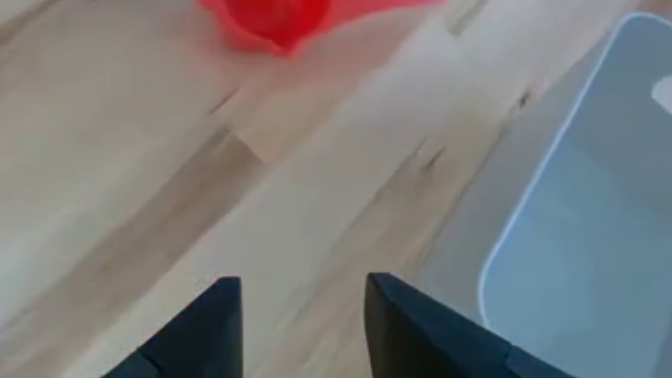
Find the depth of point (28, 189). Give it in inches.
9.1 inches
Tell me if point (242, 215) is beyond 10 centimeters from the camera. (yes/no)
yes
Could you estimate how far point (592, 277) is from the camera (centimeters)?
32.8 centimeters
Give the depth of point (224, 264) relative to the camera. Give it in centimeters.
25.2 centimeters
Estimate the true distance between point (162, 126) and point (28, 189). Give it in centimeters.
6.8 centimeters
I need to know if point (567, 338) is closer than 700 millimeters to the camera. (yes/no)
yes
